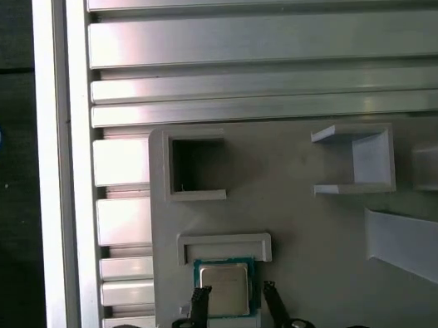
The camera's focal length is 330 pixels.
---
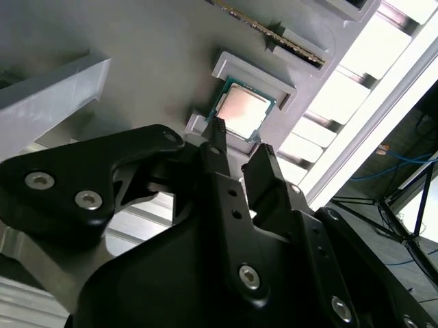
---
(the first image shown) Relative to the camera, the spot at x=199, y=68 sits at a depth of 0.228 m.
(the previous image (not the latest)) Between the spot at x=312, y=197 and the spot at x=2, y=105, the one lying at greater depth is the spot at x=2, y=105.
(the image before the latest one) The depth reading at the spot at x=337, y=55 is 0.230 m.
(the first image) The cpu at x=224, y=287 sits 0.199 m from the camera.
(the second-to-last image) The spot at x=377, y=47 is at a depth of 0.232 m.
